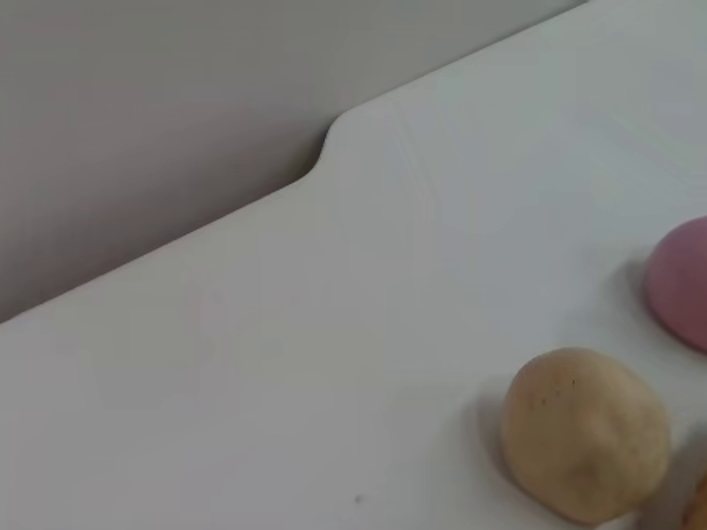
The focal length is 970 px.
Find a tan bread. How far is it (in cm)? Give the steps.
Pixel: (587, 428)
Edges: (512, 381), (655, 488)
Size in pixels = √((655 − 512)² + (488 − 381)²) = 179 px
True size ≈ 6.3 cm
Depth = focal length × true size / size in pixels = 970 × 6.3 / 179 = 34.1 cm
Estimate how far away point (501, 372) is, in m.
0.41
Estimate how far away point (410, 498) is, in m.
0.36
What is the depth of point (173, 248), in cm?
41.4
